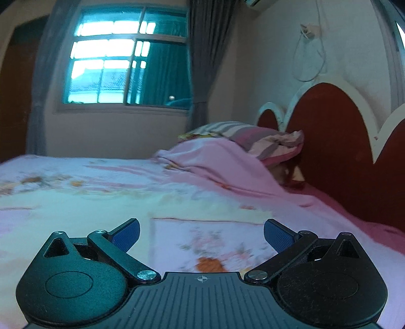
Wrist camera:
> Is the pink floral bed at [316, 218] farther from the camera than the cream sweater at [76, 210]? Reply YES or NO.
YES
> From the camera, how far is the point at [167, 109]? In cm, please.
187.6cm
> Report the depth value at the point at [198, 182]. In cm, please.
78.3cm
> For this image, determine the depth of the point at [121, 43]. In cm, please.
164.4cm
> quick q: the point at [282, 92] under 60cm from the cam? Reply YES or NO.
NO
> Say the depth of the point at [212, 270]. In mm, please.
315mm
